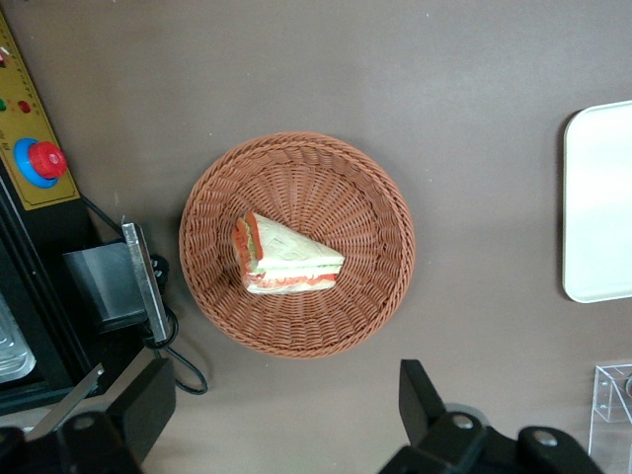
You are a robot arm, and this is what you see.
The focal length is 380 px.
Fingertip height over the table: 36.8 cm
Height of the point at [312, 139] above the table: 5.6 cm
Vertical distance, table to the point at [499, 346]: 0.0 cm
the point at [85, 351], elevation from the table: 11.5 cm
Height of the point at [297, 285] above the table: 8.7 cm
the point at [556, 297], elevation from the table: 0.0 cm
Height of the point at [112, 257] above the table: 6.4 cm
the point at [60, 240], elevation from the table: 7.6 cm
